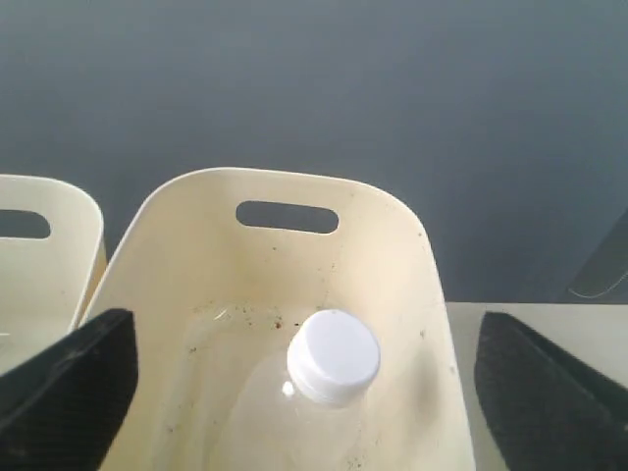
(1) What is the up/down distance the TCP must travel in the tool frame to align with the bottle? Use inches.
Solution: down 7.1
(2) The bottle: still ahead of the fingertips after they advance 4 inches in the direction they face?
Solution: Yes.
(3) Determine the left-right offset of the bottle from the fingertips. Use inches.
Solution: left 0.4
